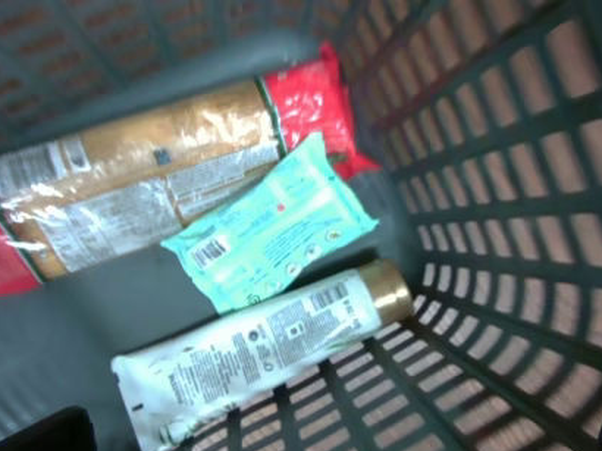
The horizontal direction the teal packet must move in the image to reach the dark grey basket seen at (576, 240) is right.
toward the dark grey basket seen at (576, 240), the camera-relative depth direction for the teal packet: closer
